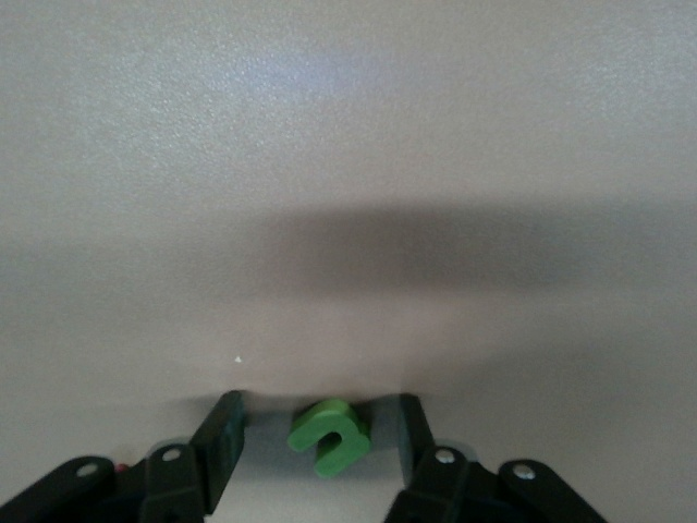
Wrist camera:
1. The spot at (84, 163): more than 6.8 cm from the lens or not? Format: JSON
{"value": true}
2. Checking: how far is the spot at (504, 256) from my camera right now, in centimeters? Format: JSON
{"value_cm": 14.4}
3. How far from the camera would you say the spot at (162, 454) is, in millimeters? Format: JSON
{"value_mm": 113}
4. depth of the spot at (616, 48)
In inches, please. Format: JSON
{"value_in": 5.1}
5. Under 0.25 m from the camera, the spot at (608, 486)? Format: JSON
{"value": true}
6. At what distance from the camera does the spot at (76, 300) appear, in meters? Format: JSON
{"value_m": 0.149}
